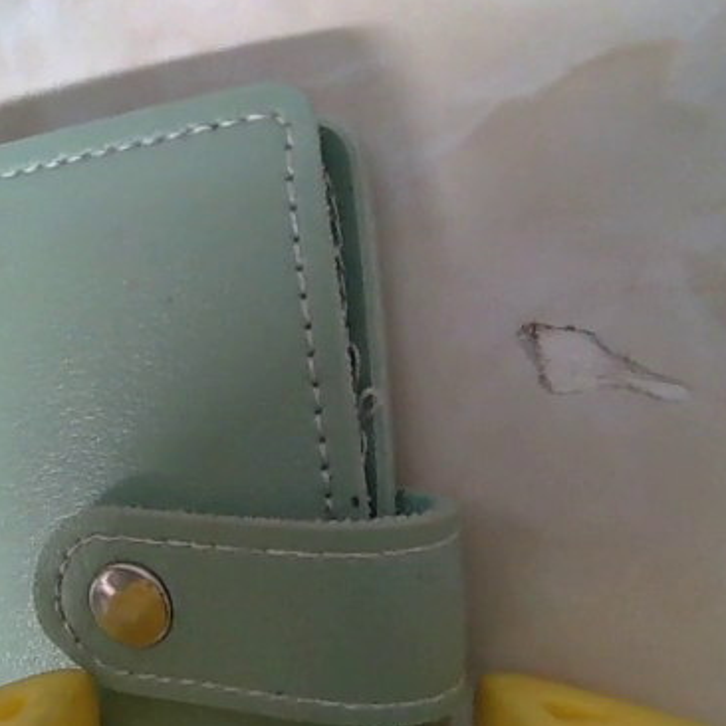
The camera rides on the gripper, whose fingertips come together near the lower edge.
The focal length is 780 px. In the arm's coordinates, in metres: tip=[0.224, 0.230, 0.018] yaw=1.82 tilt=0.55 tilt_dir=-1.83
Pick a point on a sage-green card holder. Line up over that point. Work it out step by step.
Sage-green card holder: pixel (84, 385)
Going straight down, the gripper lands at: (287, 708)
Error right in the image ≈ -0.023 m
Error up in the image ≈ 0.039 m
Image right, in the arm's axes = (cos(yaw), sin(yaw)) = (cos(1.82), sin(1.82)) = (-0.247, 0.969)
Image up, in the arm's axes = (-sin(yaw), cos(yaw)) = (-0.969, -0.247)
Move = error right * image right + error up * image up = -0.023 * (-0.247, 0.969) + 0.039 * (-0.969, -0.247) = (-0.032, -0.032) m
Target = tip + move = (0.224, 0.230) + (-0.032, -0.032) = (0.192, 0.198) m
Distance to move = sqrt((-0.032)^2 + (-0.032)^2) = 0.045 m
Already lined up (within 0.02 m)? 0.045 >= 0.02, so no
